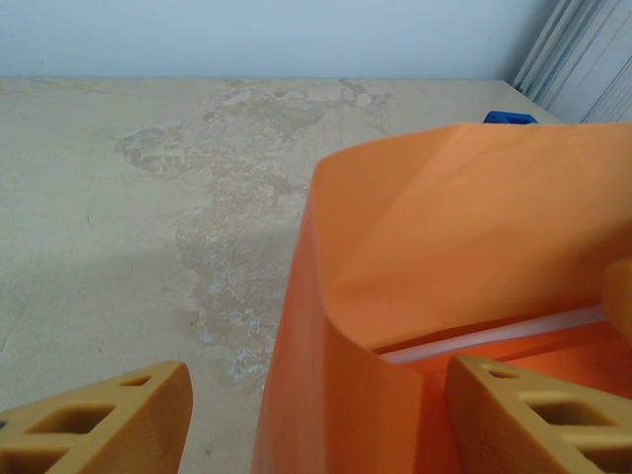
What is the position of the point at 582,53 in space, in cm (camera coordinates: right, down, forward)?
(46.5, -31.1, 65.6)

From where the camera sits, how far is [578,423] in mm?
69

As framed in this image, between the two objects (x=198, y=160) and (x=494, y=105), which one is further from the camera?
(x=494, y=105)

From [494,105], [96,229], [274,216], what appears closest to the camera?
[96,229]

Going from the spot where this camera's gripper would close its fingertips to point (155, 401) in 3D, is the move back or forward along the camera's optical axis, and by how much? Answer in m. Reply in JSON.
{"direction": "back", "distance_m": 0.018}

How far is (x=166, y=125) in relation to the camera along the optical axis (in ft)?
1.367

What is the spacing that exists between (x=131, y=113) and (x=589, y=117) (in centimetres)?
72.5

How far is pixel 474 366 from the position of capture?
0.271 feet

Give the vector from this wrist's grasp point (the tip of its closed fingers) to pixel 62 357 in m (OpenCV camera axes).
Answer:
(-0.152, 0.041, 0.137)

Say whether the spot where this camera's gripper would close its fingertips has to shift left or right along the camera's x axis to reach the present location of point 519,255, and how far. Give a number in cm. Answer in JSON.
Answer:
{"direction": "right", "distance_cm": 6.2}

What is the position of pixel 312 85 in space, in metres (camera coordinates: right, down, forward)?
(0.001, -0.213, 0.549)

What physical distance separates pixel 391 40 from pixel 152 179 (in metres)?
0.485

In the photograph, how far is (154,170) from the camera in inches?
14.30

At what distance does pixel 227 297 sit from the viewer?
0.924ft

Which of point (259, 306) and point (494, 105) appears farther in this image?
point (494, 105)

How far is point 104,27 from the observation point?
48.0 cm

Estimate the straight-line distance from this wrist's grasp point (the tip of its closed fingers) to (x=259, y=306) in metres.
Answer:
0.192

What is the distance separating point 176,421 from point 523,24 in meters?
0.878

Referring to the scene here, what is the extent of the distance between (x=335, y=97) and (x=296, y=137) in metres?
0.129

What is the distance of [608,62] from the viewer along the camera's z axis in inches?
24.52

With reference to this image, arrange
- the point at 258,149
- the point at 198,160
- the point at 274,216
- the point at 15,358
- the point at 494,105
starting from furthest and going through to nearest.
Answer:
1. the point at 494,105
2. the point at 258,149
3. the point at 198,160
4. the point at 274,216
5. the point at 15,358

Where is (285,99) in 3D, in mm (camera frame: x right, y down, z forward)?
(-34, -178, 506)

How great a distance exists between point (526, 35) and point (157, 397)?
893 millimetres

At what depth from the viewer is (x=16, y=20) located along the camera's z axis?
44.7 centimetres

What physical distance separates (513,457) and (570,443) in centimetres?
1.1

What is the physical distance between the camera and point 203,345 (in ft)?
0.830

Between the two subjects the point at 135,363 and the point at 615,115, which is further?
the point at 615,115
